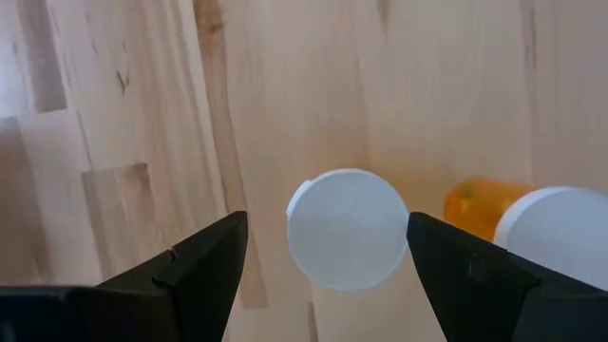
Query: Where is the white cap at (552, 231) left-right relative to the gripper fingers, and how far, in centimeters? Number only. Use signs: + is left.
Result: -8.0
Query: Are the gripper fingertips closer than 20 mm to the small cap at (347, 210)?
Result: yes
